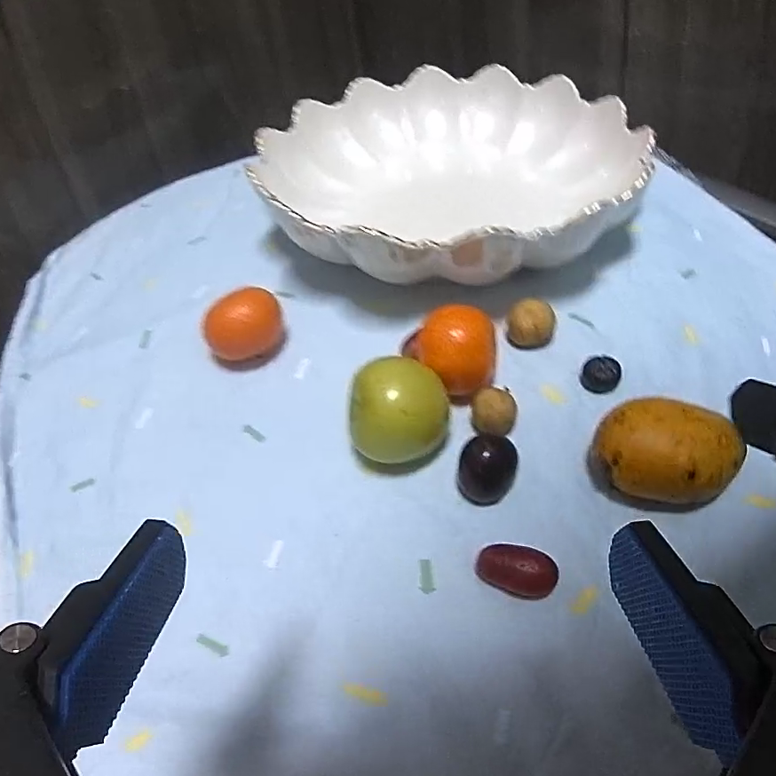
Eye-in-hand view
- will need to grip the green apple @ column 399, row 407, how wide is it
I need it in inches.
- 1.7 inches
- Which of these two is further from the camera: the light blue cloth @ column 390, row 748, the small oblong red fruit @ column 523, row 573?
- The small oblong red fruit
- Could you estimate how far the green apple @ column 399, row 407 is from the camera? I need it in inches.
- 9.0 inches
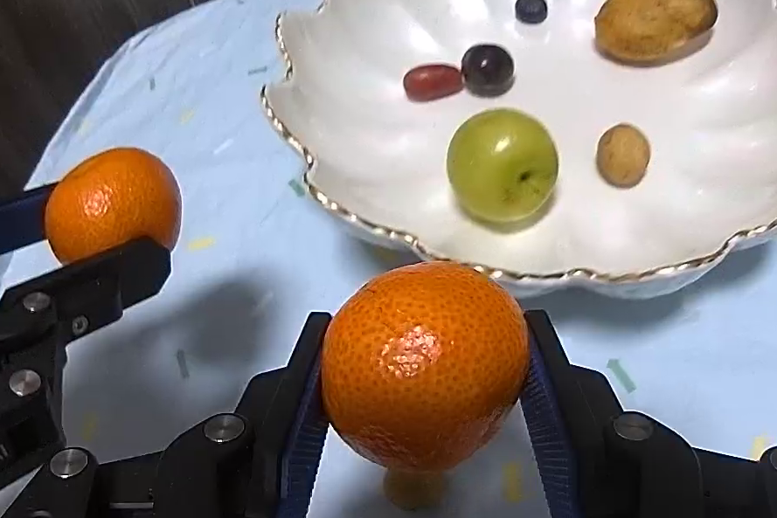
- Which of these two is further from the camera: the white scalloped bowl @ column 740, row 120, the green apple @ column 502, row 155?
- The white scalloped bowl
- Could you estimate how far the small round brown fruit @ column 624, row 152 is from the camera? I need it in inches.
- 9.2 inches
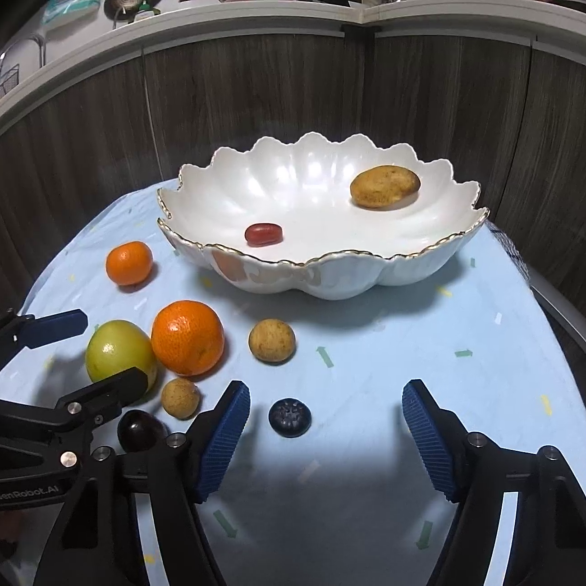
- Which of these two is further from the camera: the small orange @ column 187, row 330, the red oblong fruit @ column 259, row 235?
- The red oblong fruit
- Could you estimate how far the tan round fruit @ column 272, row 341 is from the camera? I need it in inches.
- 6.1 inches
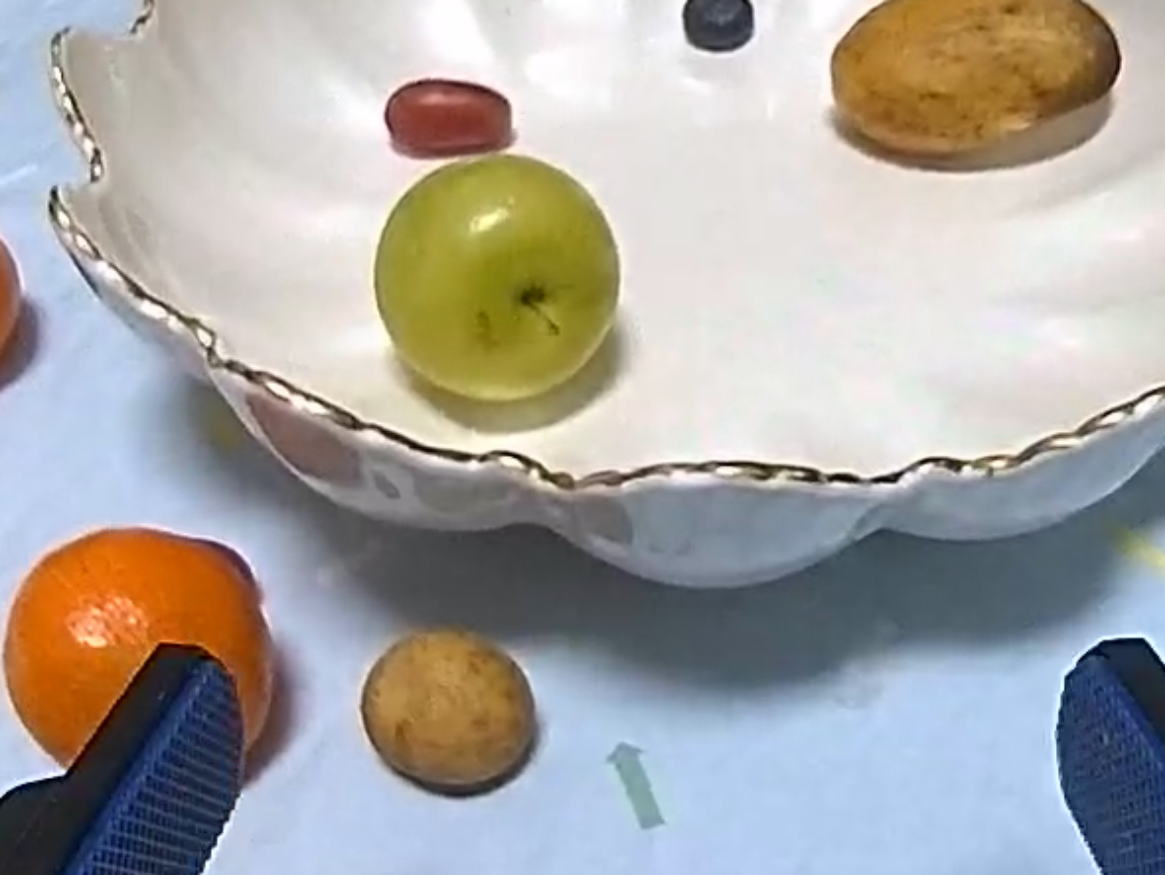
- Which of these two is further from the camera: the white scalloped bowl @ column 854, row 338, the green apple @ column 492, row 249?
- The white scalloped bowl
- Could you estimate how far the tan oblong fruit @ column 976, row 62 is from the camera? I need it in inches.
- 11.7 inches
